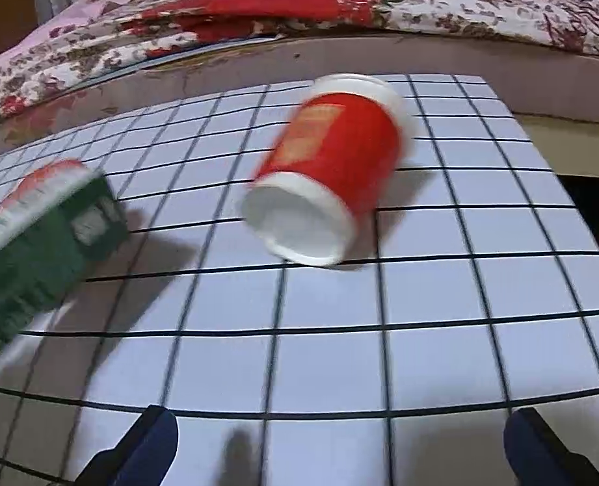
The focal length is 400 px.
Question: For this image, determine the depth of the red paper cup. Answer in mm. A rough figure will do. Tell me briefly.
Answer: Maybe 161 mm.

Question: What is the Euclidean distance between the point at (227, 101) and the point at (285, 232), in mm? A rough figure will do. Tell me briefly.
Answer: Just about 237 mm.

